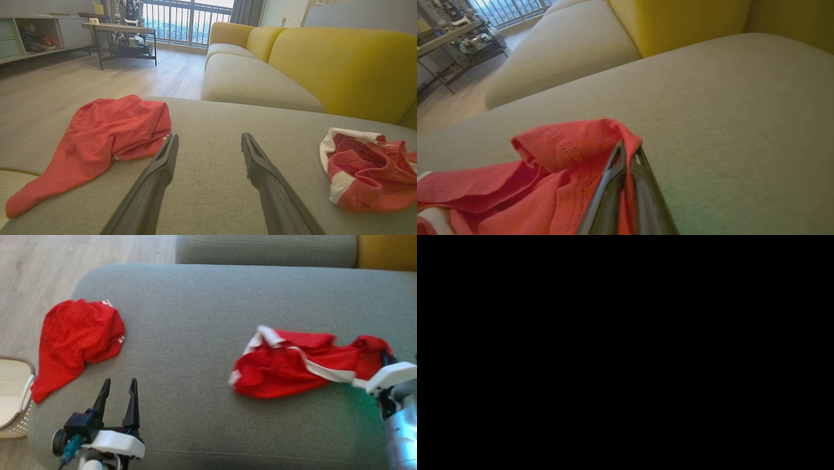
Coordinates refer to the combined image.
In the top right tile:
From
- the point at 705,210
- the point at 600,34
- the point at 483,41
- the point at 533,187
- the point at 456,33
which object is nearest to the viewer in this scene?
the point at 705,210

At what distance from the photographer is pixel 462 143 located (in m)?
0.288

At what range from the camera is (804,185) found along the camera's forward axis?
131 millimetres

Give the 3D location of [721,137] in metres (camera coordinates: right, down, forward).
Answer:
(0.107, 0.023, 0.179)

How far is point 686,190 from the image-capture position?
151mm

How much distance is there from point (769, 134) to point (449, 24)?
2912 millimetres

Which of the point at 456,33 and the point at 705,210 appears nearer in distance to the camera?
the point at 705,210

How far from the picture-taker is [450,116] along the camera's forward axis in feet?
4.014

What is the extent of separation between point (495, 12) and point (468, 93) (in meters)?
2.028

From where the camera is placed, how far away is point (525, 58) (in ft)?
2.045

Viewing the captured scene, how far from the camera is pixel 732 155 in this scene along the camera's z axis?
0.534 feet

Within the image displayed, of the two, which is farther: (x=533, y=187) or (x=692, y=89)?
(x=692, y=89)

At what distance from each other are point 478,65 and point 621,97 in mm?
2551

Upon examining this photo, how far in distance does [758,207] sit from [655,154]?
0.098 m

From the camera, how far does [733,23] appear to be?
39.4cm

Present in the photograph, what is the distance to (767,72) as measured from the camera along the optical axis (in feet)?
0.782

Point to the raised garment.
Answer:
[564, 150]

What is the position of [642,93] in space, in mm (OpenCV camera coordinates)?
(28, -39, 266)
